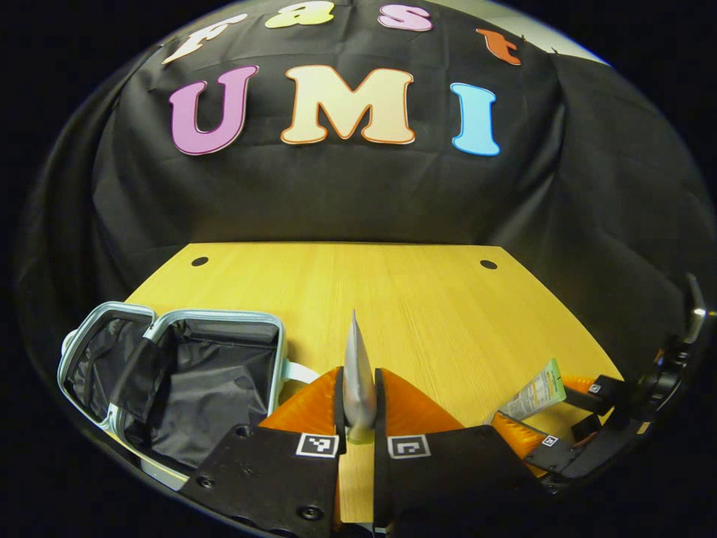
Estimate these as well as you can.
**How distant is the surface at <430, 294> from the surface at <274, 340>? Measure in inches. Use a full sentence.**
The distance from the surface at <274, 340> to the surface at <430, 294> is 13 inches.

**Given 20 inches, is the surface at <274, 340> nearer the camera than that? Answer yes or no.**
yes

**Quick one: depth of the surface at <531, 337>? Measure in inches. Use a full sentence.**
By my estimate, the surface at <531, 337> is 15 inches from the camera.

